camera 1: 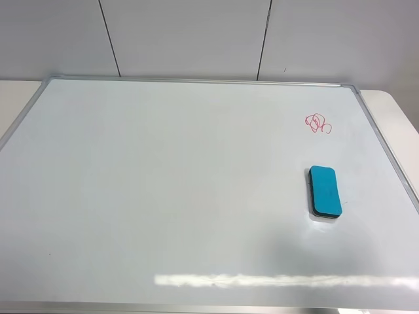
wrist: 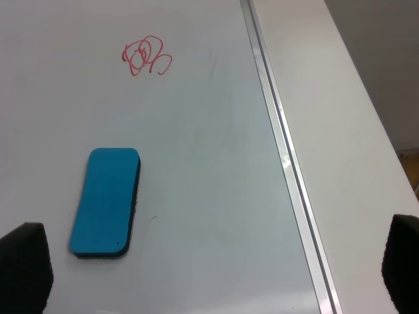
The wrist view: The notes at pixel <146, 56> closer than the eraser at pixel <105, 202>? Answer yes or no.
no
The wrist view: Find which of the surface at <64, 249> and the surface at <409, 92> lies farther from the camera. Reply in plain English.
Between the surface at <64, 249> and the surface at <409, 92>, the greater distance from the camera belongs to the surface at <409, 92>.
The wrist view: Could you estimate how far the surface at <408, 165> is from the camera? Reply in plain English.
The camera is separated from the surface at <408, 165> by 147 cm.
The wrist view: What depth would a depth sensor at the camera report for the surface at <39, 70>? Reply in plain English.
In camera coordinates, the surface at <39, 70> has a depth of 56 cm.
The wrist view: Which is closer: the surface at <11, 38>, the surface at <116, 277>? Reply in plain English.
For the surface at <11, 38> versus the surface at <116, 277>, closer to the camera is the surface at <116, 277>.
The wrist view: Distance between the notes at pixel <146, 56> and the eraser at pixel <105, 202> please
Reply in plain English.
Going straight from the notes at pixel <146, 56> to the eraser at pixel <105, 202> covers 25 cm.
